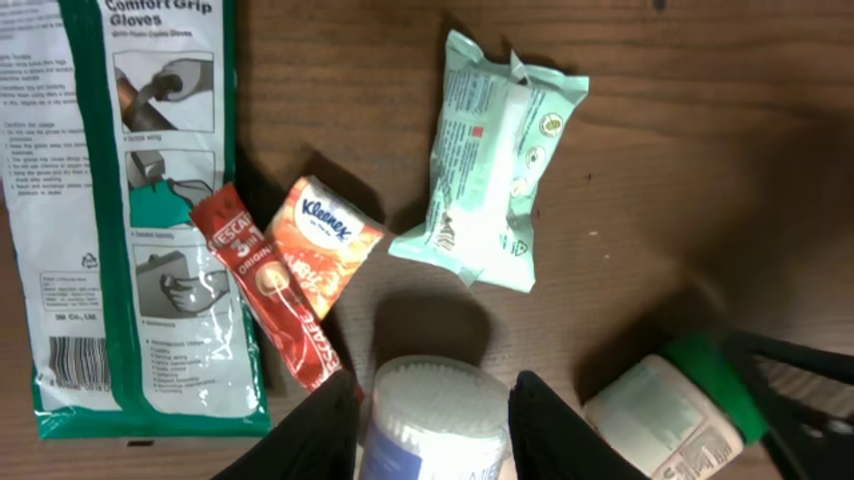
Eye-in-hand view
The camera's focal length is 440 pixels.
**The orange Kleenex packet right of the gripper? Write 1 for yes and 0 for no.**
0

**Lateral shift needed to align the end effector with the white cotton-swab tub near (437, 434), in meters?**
Right 0.004 m

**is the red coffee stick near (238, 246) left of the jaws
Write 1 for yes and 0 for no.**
1

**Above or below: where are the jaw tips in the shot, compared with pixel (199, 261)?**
Below

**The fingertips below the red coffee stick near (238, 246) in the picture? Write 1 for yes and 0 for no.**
1

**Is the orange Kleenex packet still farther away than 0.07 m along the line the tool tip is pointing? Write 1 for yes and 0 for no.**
1

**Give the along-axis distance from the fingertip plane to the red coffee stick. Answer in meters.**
0.114 m

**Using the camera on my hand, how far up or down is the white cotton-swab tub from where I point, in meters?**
Down 0.101 m

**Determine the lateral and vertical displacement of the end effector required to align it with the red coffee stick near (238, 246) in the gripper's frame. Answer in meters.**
Left 0.092 m, down 0.022 m

